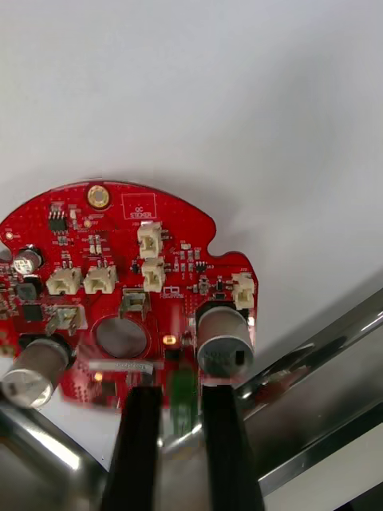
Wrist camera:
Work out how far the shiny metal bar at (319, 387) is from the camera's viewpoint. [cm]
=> 12
